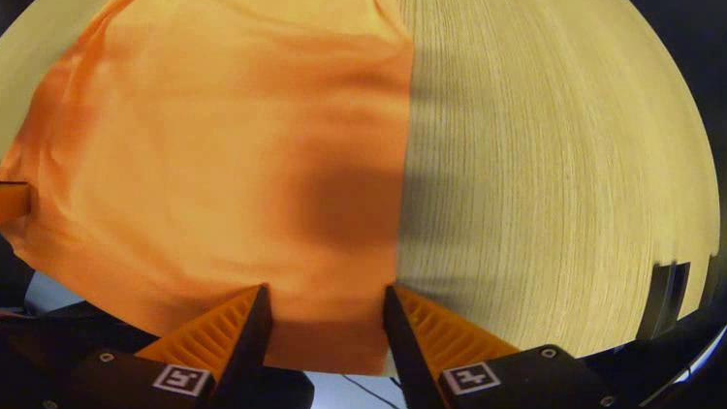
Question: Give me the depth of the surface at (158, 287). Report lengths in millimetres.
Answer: The surface at (158, 287) sits about 131 mm away.

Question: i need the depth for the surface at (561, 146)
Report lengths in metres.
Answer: The surface at (561, 146) sits about 0.168 m away.

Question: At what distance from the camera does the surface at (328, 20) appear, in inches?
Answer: 6.6 in from the camera.

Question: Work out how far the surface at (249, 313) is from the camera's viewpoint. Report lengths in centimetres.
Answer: About 11.9 cm from the camera.

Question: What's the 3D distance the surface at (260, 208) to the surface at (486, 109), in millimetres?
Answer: That's roughly 143 mm.

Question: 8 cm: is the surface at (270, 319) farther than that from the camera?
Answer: yes

